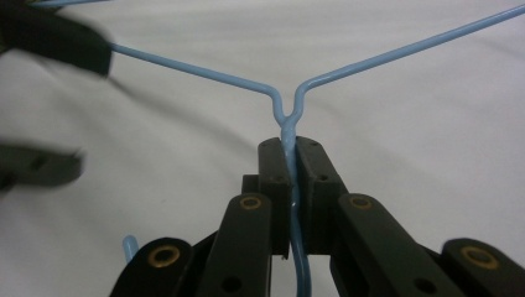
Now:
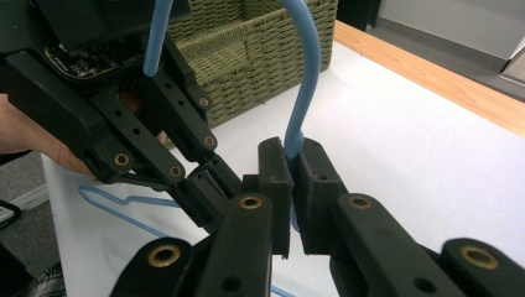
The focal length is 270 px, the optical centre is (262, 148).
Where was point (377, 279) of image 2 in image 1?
on the gripper
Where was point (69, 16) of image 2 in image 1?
moved
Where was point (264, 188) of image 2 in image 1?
on the gripper
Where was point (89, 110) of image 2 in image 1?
moved
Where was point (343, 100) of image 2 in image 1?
out of view
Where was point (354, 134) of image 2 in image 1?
out of view
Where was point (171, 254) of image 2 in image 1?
on the gripper
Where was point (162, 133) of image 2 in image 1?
out of view
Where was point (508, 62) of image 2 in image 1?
out of view
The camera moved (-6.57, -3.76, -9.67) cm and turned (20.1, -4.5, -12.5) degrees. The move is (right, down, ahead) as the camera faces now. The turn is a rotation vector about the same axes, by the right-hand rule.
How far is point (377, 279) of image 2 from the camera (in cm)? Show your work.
In image 1: it moves with the camera, so can't triangulate
Estimated depth ≈ 5.0 cm
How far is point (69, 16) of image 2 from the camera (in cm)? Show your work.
In image 1: it moved, so can't triangulate
Estimated depth ≈ 9.5 cm
